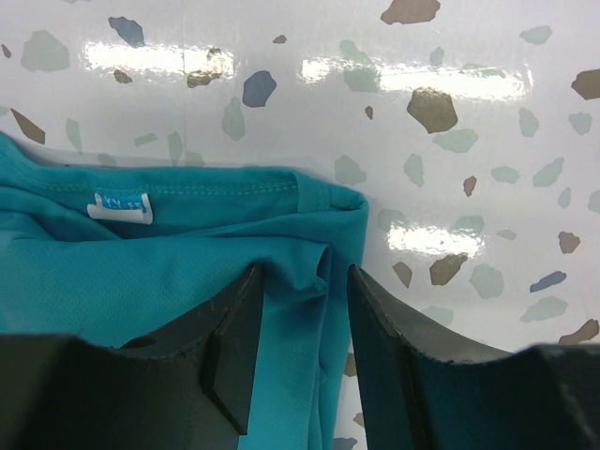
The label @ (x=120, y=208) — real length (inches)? 1.1 in
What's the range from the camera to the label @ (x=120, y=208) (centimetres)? 16.3 cm
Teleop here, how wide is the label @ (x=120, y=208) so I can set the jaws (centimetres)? 1.3 cm
